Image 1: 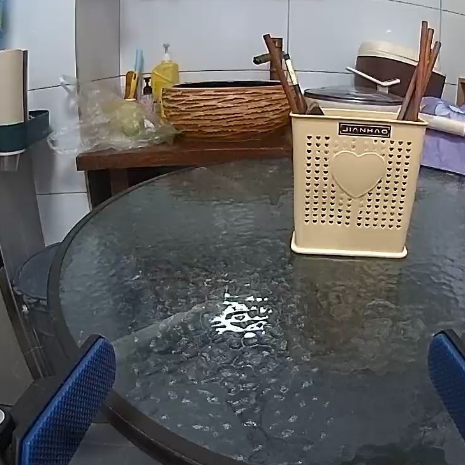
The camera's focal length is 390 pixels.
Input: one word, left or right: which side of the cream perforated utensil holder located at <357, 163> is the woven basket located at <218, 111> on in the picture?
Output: left
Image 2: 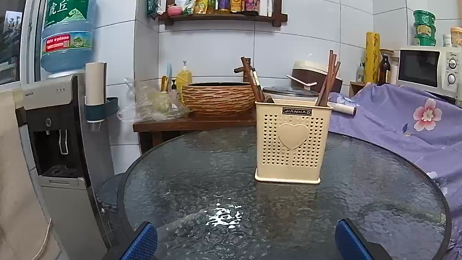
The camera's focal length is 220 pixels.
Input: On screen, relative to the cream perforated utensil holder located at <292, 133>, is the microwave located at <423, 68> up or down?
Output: up
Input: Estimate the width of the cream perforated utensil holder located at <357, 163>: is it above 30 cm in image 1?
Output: no
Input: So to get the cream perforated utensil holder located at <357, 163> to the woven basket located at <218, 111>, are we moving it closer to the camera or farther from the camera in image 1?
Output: farther
